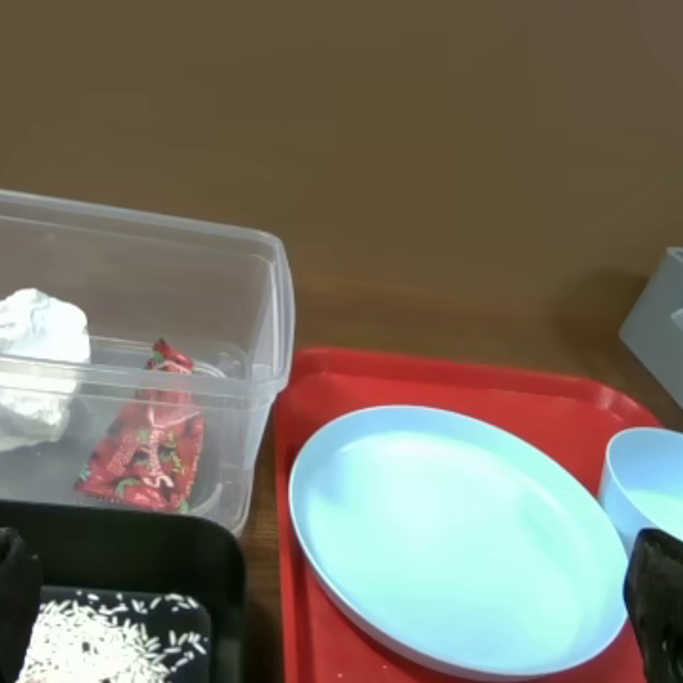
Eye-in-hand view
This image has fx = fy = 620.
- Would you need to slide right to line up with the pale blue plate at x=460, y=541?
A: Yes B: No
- A
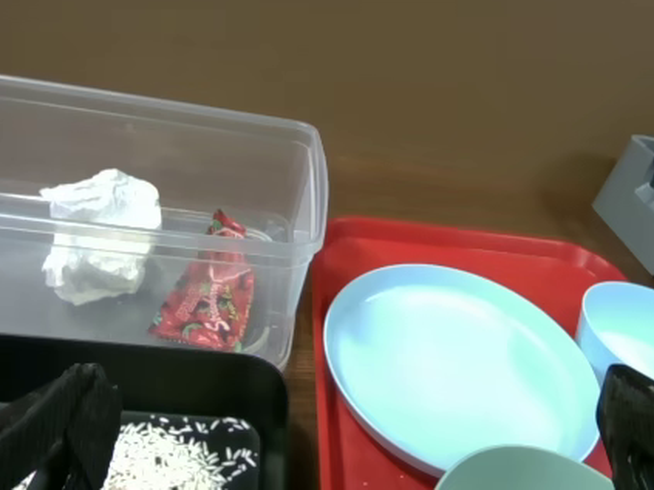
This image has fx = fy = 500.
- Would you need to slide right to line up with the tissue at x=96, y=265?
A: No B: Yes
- A
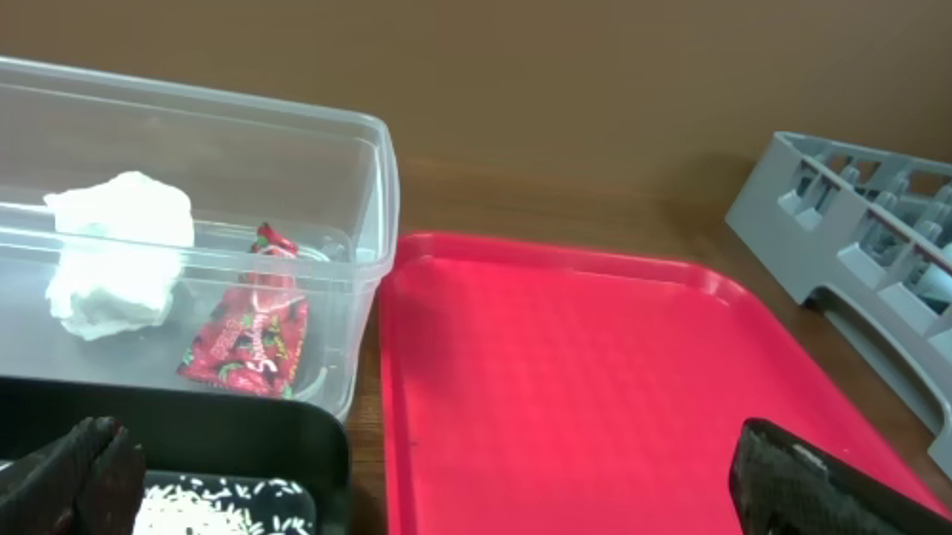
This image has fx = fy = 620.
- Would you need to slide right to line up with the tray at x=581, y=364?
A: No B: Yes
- B
